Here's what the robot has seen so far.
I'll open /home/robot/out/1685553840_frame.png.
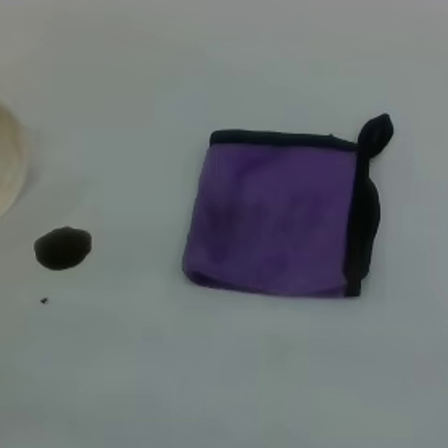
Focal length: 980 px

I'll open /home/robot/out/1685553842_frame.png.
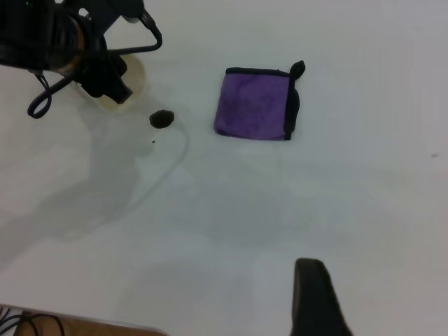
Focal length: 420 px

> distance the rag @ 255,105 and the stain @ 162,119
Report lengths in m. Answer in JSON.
{"answer_m": 0.13}
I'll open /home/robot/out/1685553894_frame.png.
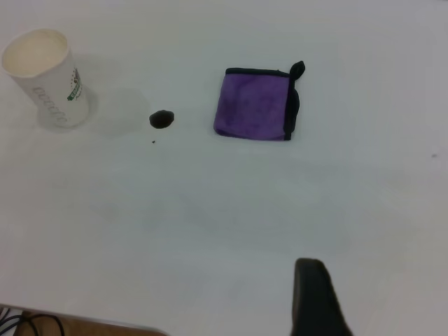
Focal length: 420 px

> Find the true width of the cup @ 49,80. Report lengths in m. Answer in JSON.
{"answer_m": 0.07}
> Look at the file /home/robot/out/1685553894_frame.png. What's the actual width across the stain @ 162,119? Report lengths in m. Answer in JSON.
{"answer_m": 0.04}
